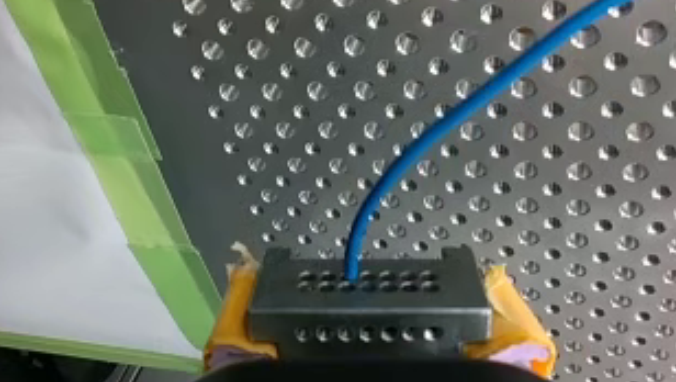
In this photo, of pixel 549,135 and pixel 121,246, the more distant one is pixel 121,246.
Ranking pixel 82,312 and pixel 44,42 by depth, the farther comes out as pixel 82,312.
The real-world distance between pixel 486,148 and pixel 567,185 is approximately 3.7cm.
